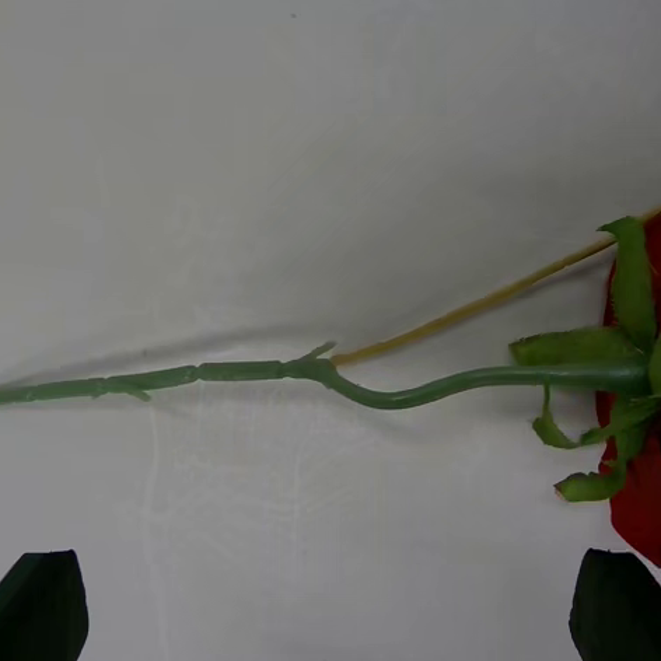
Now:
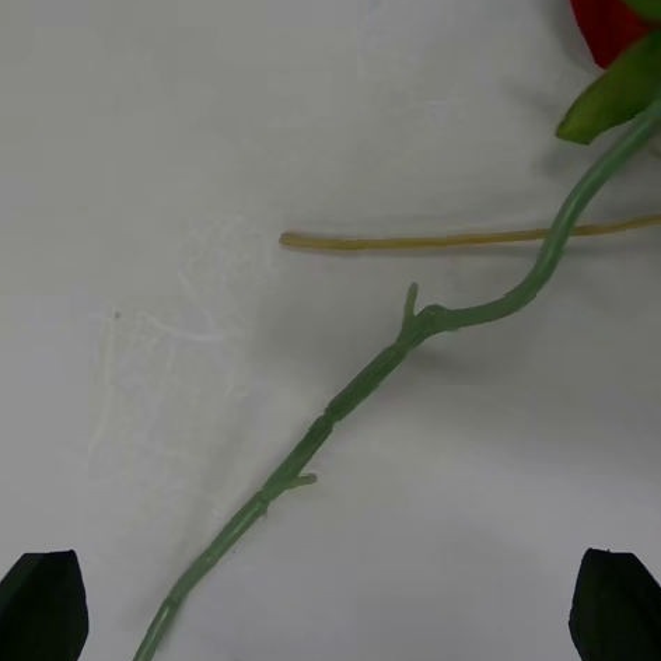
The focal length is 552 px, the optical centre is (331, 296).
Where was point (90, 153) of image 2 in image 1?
[84, 218]
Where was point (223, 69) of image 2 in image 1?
[176, 111]
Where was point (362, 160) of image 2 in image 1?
[316, 155]
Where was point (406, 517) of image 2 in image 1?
[454, 484]
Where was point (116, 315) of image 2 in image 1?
[140, 356]
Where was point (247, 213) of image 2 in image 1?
[228, 232]
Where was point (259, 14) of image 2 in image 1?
[194, 55]
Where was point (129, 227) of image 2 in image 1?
[132, 274]
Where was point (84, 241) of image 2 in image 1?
[97, 297]
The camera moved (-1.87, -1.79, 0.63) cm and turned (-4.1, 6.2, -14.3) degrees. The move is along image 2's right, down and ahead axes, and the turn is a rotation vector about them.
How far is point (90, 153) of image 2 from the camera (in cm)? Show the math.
Same point in image 1: (84, 218)
Lens distortion: small
Without the rotation = (84, 218) rotated by (4.1, -6.2, 14.3) degrees = (39, 101)
Disparity in y = 101 - 153 = -52 px
Pixels from centre = 101 - 296 = -195 px
Depth = (focal length · move down - pixels from centre · move ahead) / disparity = (552 · (-1.79) - (-195) · 0.63) / (-52) = (-988.08 - (-122.85)) / (-52) = -865.23 / (-52) = 16.6 cm
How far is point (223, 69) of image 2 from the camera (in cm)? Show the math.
Same point in image 1: (176, 111)
Lens distortion: small
Without the rotation = (176, 111) rotated by (4.1, -6.2, 14.3) degrees = (164, 16)
Disparity in x = 164 - 223 = -59 px
Pixels from centre = 164 - 331 = -167 px
Depth = (focal length · move right - pixels from centre · move ahead) / disparity = (552 · (-1.87) - (-167) · 0.63) / (-59) = (-1032.24 - (-105.21)) / (-59) = -927.03 / (-59) = 15.7 cm
